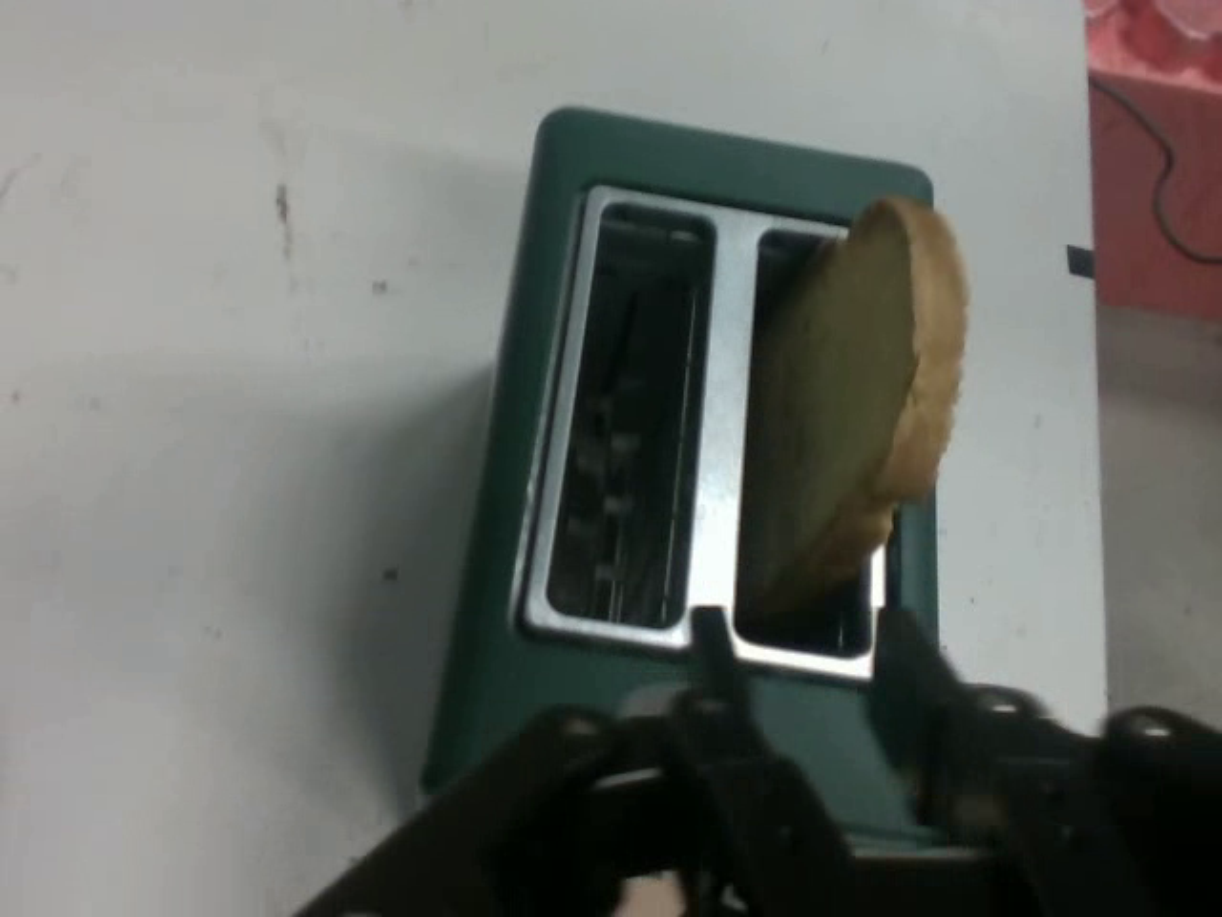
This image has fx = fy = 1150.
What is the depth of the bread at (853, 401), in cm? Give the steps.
True span ~ 10.4 cm
Endpoints: (837, 587), (872, 202)
Apparent span = sqrt((872 - 837)**2 + (587 - 202)**2) = 387 px
Distance from the camera = focal length * true span / apparent span = 1150 * 10.4 / 387 = 30.9 cm
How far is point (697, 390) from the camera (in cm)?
32.3
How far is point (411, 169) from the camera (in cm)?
54.4
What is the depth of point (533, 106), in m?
0.572
